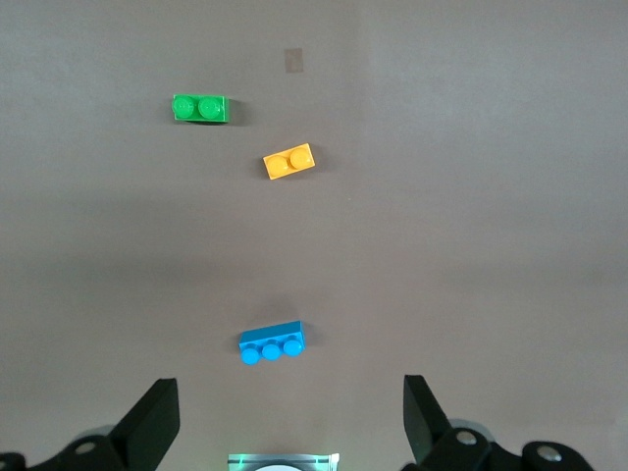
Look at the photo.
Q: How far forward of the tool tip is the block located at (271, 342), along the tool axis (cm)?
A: Approximately 38.3 cm.
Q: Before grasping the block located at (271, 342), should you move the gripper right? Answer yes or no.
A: No.
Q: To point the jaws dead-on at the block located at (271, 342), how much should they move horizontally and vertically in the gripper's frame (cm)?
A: 5.7 cm to the left and 12.3 cm down.
